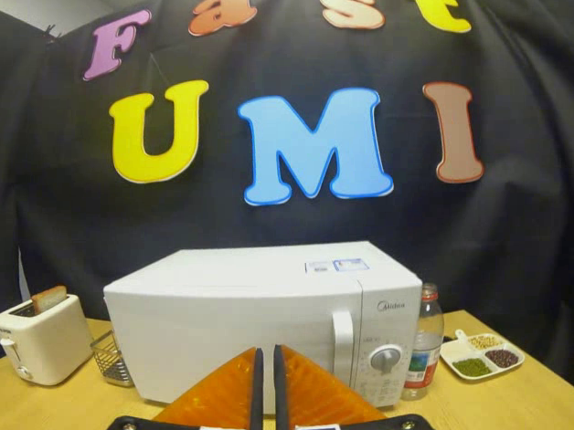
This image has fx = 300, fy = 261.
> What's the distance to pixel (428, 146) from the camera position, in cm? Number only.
64.7
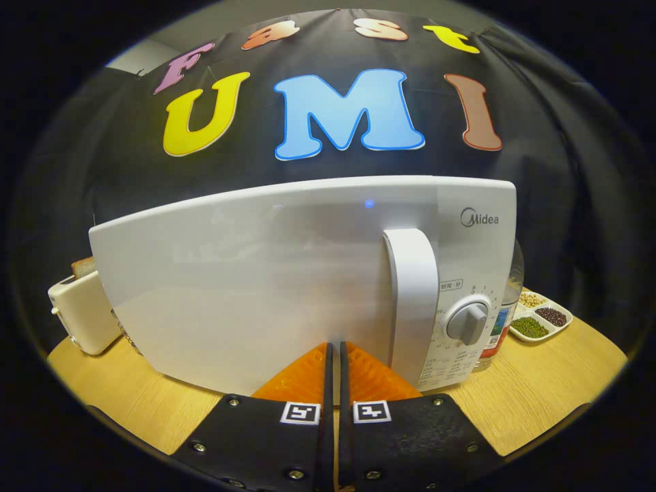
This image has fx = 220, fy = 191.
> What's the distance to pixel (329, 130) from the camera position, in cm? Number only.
44.1
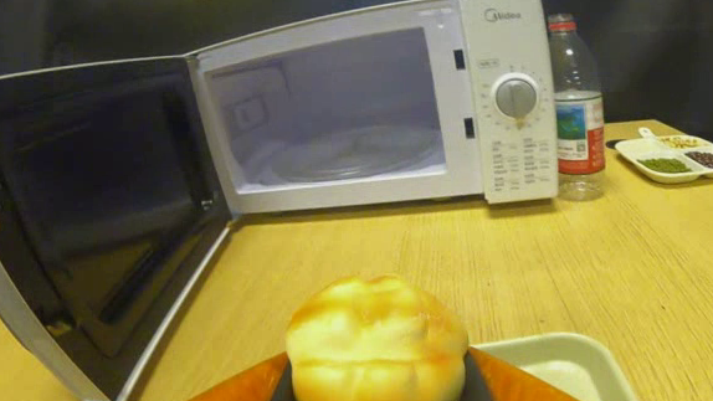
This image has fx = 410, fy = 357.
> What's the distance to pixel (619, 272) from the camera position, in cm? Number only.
25.8
